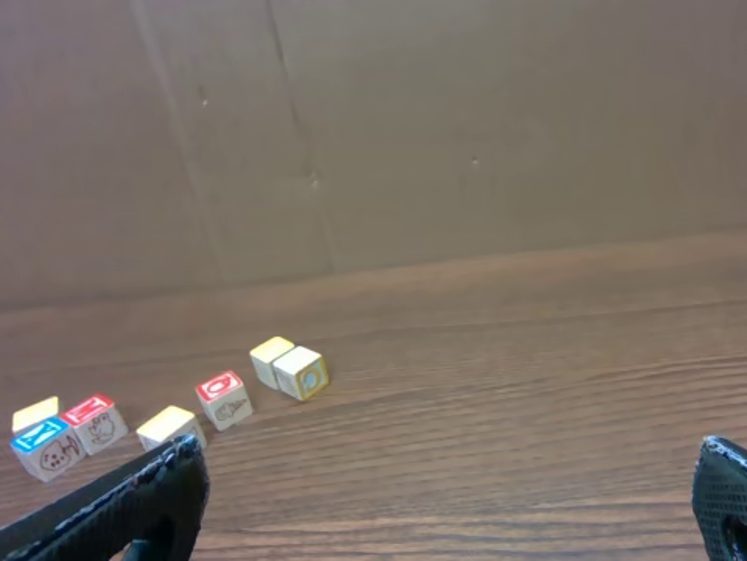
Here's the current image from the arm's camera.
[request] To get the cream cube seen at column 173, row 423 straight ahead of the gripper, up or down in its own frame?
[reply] It's down in the gripper's frame.
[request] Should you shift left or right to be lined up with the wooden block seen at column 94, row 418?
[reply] Hmm, left.
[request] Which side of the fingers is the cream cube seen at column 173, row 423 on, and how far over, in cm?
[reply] Approximately 20.1 cm to the left.
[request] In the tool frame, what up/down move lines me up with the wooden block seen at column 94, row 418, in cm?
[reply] You'd move 18.8 cm down.
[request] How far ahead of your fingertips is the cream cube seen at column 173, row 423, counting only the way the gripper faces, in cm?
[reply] 21.6 cm or so.
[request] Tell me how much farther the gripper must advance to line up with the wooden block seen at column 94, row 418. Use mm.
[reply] Looks like 233 mm.
